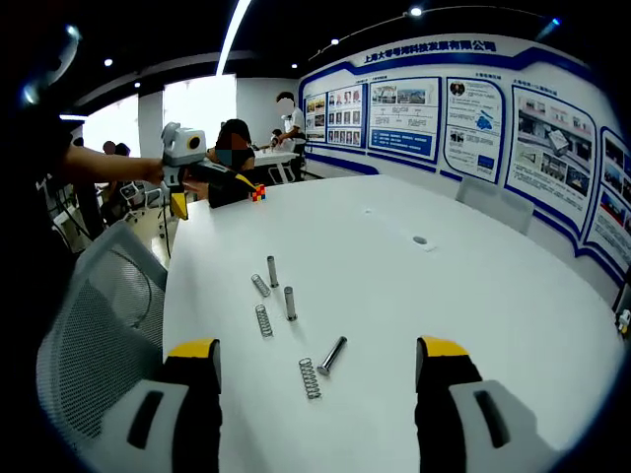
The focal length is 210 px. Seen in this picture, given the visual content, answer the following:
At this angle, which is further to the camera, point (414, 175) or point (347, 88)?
point (347, 88)

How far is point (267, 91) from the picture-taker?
12.308ft

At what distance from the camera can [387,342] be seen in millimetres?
253

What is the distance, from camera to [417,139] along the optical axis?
2039 millimetres

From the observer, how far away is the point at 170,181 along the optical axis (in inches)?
11.40

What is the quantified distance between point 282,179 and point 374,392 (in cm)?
237.8

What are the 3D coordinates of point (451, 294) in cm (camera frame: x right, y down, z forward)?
(24.8, 9.4, 32.7)

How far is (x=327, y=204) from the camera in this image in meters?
0.722

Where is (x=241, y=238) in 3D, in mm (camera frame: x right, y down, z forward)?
(-196, -13, 499)

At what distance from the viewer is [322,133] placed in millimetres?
3705

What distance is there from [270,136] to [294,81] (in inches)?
62.33

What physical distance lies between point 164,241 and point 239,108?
3432 millimetres

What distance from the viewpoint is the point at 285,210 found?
2.189 ft

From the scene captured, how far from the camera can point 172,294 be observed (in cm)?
31.5

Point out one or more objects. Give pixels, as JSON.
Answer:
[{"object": "grey mesh chair", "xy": [99, 296]}]

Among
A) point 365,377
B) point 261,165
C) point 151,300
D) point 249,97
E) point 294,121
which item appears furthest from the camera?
point 249,97

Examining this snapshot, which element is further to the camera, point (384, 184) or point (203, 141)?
point (384, 184)

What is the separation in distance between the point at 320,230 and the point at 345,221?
92 millimetres
